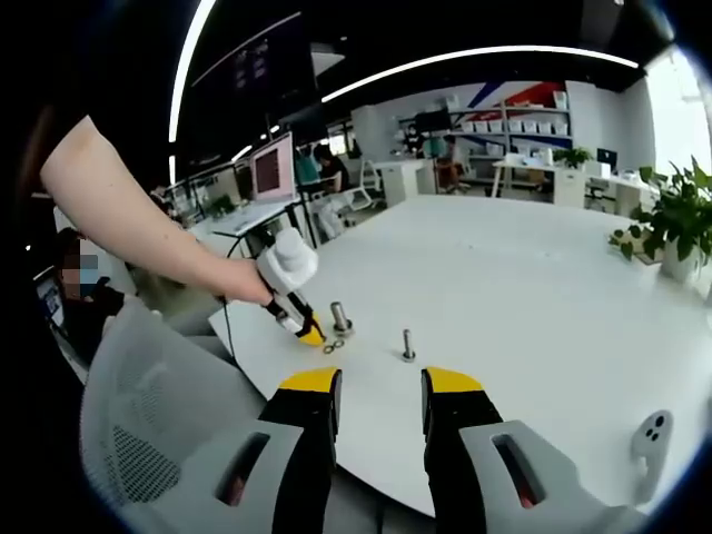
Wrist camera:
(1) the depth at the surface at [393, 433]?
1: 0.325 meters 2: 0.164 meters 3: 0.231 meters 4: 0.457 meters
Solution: 3
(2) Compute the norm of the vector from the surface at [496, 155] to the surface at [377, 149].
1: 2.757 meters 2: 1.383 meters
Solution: 1
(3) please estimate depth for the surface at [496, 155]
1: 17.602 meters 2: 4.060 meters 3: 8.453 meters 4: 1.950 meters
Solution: 2
